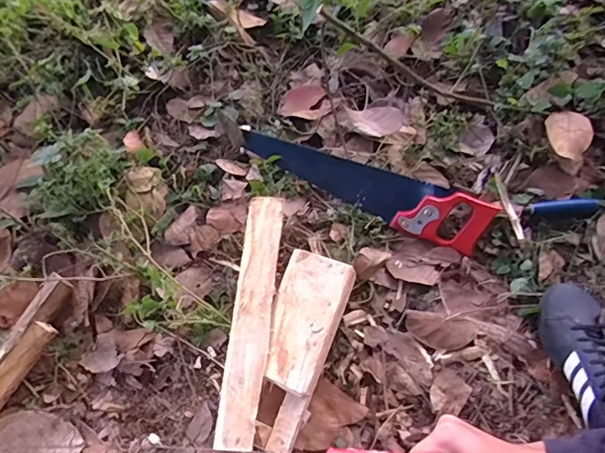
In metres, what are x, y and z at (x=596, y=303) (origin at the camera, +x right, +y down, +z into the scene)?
(0.414, 0.108, 0.677)

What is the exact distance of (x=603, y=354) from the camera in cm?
60.2

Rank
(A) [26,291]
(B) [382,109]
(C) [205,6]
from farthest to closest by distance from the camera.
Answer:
(C) [205,6]
(B) [382,109]
(A) [26,291]

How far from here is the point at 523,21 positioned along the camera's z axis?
2.961ft

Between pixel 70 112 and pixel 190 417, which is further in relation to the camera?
pixel 70 112

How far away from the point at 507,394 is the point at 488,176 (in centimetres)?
33.2

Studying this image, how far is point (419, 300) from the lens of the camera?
2.344ft

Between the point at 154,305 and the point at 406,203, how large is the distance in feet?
1.359

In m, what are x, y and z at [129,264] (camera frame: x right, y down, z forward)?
(-0.260, 0.056, 0.721)

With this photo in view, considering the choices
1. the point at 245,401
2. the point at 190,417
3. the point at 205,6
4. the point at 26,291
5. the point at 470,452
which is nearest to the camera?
the point at 470,452

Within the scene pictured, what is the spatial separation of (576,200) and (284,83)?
0.562 m

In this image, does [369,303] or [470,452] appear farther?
[369,303]

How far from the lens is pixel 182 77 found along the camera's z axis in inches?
34.85

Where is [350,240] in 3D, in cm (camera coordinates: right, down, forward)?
(7.7, 2.2, 76.4)

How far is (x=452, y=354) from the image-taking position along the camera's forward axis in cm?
68.8

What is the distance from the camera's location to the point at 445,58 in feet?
2.779

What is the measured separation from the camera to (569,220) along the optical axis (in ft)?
2.464

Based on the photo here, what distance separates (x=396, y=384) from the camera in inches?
26.40

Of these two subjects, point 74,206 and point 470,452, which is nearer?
point 470,452

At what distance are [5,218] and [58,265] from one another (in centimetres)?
12.2

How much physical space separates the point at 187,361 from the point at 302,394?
189 mm

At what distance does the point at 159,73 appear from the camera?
0.897 m

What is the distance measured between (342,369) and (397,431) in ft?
0.354
